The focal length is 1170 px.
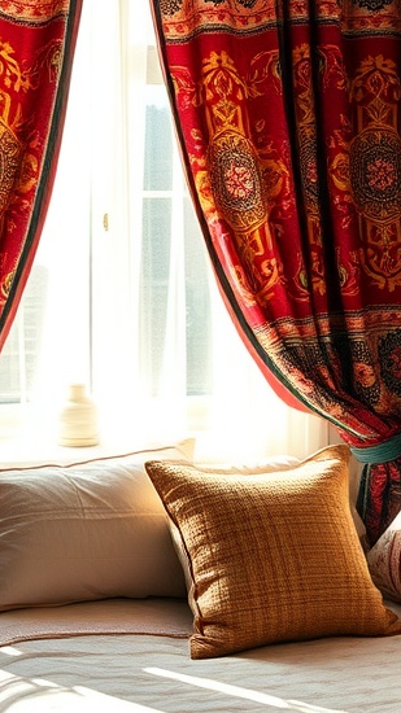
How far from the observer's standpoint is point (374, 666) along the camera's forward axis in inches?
96.9

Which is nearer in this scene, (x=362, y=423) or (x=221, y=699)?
(x=221, y=699)

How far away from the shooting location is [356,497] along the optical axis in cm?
345

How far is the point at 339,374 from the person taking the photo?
3246mm

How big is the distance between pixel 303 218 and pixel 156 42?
62 centimetres

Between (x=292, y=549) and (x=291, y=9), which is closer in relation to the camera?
(x=292, y=549)

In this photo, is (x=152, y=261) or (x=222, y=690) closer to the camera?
(x=222, y=690)

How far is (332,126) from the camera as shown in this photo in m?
3.19

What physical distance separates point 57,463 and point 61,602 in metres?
0.39

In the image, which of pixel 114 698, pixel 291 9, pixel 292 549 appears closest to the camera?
pixel 114 698

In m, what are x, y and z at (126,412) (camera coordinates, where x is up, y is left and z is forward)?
(-0.16, 0.21, 3.28)

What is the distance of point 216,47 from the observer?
307 cm

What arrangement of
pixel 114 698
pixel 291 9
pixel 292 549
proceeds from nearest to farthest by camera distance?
pixel 114 698
pixel 292 549
pixel 291 9

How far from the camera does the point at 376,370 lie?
329 cm

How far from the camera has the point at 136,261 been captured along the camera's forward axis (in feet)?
10.6

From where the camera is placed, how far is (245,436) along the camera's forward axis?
335 centimetres

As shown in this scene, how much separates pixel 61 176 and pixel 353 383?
0.99 metres

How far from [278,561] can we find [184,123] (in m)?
1.19

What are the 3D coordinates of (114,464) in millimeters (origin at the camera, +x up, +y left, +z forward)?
(-273, 216, 2953)

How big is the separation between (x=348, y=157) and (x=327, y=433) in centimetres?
79

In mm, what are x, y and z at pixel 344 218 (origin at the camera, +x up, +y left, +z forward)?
(380, -395, 3212)

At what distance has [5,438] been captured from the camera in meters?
3.18

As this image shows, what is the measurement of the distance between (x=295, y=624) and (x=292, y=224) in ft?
3.65
